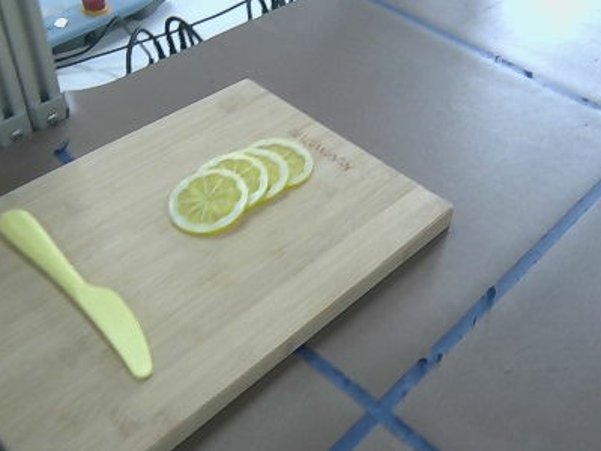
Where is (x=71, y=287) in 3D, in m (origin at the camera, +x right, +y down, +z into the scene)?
(-0.148, 0.041, 0.464)

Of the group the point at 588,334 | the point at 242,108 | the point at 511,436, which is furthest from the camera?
the point at 242,108

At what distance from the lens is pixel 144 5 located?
0.952 m

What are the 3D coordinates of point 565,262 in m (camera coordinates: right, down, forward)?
(0.197, 0.027, 0.509)

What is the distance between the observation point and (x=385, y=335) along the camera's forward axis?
457mm

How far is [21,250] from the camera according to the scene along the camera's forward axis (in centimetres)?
48.9

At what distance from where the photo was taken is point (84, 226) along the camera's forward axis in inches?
19.98

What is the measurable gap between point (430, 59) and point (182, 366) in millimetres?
438

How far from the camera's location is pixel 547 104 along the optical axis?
25.99 inches

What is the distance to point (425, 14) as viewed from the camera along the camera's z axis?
0.783 meters

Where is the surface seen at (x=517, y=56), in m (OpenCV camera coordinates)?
(0.228, -0.177, 0.724)

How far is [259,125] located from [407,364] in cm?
25.6

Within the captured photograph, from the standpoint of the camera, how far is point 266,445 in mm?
400

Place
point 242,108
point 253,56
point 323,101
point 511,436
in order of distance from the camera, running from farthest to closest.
point 253,56, point 323,101, point 242,108, point 511,436

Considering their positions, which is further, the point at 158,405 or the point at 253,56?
the point at 253,56

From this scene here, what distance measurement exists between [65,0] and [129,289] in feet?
2.019

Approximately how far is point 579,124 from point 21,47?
484mm

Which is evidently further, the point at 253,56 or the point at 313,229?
the point at 253,56

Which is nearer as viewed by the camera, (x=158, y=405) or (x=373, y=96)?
(x=158, y=405)

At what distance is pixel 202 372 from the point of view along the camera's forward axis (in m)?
0.420

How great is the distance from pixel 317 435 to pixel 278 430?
0.075ft

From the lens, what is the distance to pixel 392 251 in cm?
49.2

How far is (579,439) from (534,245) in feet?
0.536
